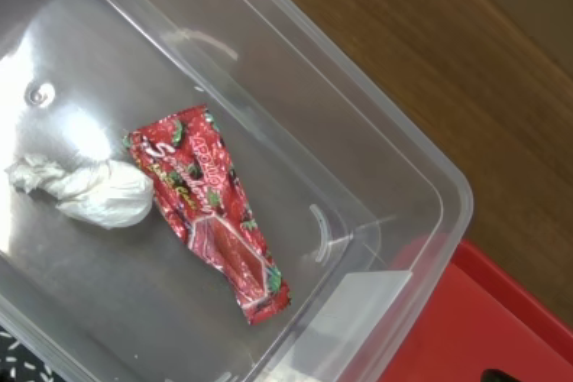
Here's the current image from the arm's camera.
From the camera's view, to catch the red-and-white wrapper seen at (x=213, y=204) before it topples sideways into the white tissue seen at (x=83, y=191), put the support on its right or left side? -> left
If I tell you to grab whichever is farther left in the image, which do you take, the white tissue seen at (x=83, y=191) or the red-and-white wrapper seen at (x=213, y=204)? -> the white tissue
